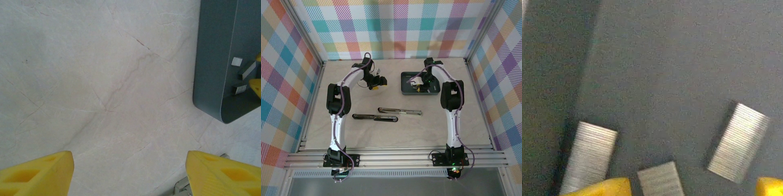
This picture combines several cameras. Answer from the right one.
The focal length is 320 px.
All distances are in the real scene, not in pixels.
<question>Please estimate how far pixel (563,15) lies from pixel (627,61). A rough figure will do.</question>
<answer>28 millimetres.</answer>
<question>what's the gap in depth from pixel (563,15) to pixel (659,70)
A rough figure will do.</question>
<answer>22 millimetres.</answer>
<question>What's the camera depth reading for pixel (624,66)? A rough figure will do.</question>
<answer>106 millimetres.</answer>
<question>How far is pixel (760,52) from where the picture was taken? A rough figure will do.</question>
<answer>106 millimetres.</answer>
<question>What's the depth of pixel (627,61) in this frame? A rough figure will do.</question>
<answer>106 millimetres.</answer>
